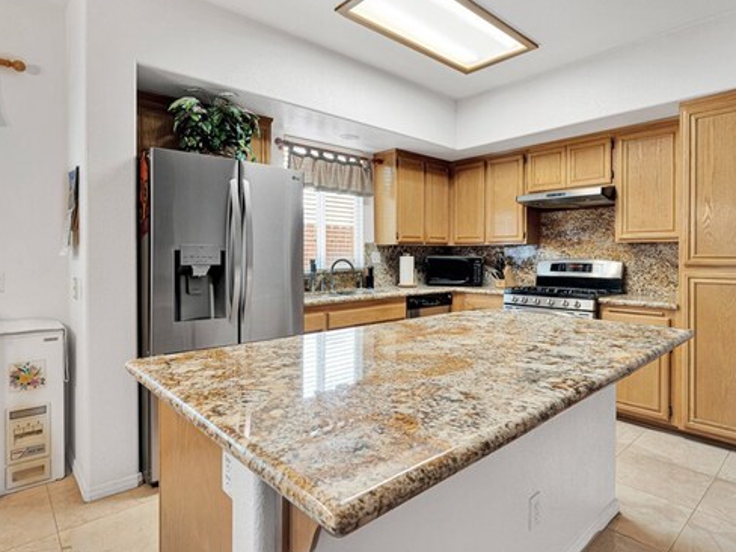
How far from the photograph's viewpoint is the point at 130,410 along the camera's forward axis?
2461 mm

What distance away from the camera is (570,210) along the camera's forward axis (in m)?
4.19

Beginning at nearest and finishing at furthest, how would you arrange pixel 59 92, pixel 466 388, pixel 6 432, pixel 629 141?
pixel 466 388 → pixel 6 432 → pixel 59 92 → pixel 629 141

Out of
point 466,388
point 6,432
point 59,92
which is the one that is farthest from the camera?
point 59,92

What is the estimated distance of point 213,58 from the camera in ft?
8.86

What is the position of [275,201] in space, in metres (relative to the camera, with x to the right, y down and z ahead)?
(-0.57, -0.46, 2.79)

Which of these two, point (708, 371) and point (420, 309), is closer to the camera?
point (708, 371)

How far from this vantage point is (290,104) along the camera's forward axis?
3.08 m

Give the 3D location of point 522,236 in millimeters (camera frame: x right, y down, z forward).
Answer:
(1461, -378, 4200)

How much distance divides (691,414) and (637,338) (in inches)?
79.6

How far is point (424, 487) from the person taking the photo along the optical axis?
0.60m

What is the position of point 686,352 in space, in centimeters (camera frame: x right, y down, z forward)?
(214, 51, 296)

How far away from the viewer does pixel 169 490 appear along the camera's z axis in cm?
124

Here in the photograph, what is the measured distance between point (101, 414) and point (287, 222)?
4.76 ft

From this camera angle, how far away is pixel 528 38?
118 inches

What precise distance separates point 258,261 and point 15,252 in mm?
1419

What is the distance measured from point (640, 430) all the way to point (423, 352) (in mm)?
2736

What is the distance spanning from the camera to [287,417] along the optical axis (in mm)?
805

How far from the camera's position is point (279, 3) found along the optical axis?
2686 millimetres

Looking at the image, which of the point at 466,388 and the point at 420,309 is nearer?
the point at 466,388

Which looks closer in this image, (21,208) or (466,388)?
(466,388)

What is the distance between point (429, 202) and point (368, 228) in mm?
680

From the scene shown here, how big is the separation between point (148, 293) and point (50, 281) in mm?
871
